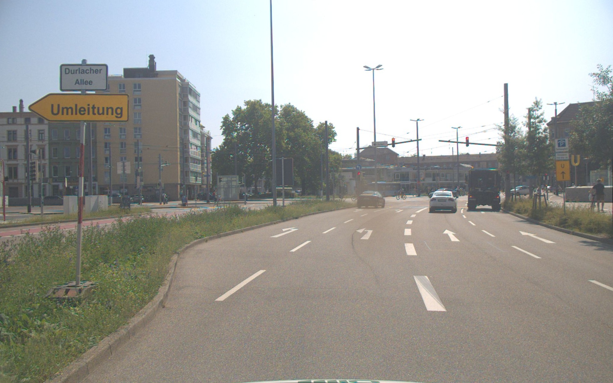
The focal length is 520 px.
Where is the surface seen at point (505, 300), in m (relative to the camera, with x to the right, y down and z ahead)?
(2.79, 1.53, 7.42)

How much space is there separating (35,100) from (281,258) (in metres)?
6.42

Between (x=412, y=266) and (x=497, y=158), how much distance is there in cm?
3314

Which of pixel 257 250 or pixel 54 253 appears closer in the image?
pixel 54 253

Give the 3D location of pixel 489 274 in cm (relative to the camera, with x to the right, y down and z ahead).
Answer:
(336, 155, 973)

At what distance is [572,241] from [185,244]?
11723mm

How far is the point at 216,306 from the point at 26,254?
16.9 ft

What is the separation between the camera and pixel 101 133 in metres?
6.63

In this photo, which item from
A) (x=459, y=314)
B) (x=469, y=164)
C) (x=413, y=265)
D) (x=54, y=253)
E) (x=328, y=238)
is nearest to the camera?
(x=459, y=314)

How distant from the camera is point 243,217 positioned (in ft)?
75.5

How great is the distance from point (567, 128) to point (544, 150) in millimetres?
10338

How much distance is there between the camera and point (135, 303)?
5.35 m

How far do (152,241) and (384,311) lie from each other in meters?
6.77

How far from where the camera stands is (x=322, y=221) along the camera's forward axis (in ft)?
83.5

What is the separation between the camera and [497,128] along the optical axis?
4015 centimetres

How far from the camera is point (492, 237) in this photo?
57.4ft

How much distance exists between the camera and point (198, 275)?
368 inches

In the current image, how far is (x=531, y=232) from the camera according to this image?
753 inches

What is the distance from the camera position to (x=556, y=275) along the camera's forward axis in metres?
9.61

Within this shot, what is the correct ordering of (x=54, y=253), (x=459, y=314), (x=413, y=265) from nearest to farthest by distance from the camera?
(x=459, y=314)
(x=54, y=253)
(x=413, y=265)

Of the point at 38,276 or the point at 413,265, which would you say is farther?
the point at 413,265

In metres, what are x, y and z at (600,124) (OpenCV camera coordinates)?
(9.22, -1.94, 16.44)

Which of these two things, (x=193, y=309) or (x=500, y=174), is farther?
(x=500, y=174)
